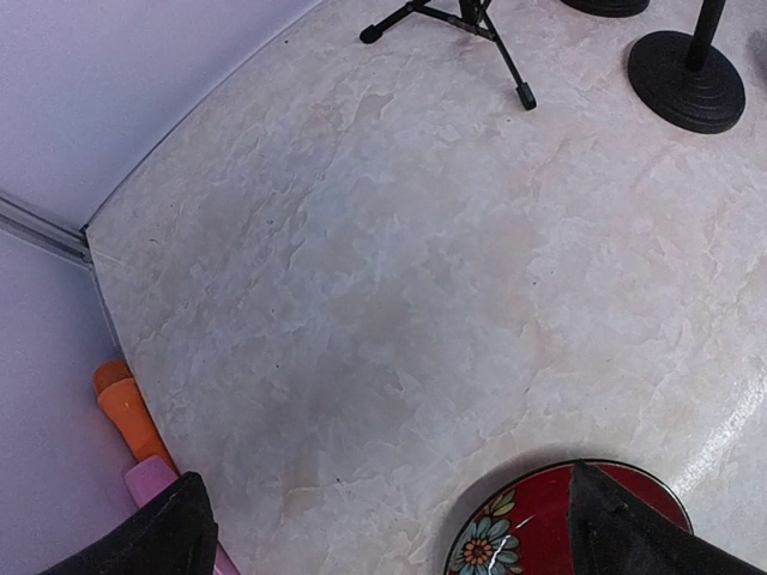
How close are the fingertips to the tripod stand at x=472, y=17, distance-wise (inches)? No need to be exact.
15 in.
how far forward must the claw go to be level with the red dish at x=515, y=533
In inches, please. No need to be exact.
3 in.
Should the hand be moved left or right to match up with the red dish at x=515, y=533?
Right.
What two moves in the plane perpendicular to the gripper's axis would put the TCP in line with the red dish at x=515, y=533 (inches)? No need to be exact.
Right by 3 in / down by 6 in.
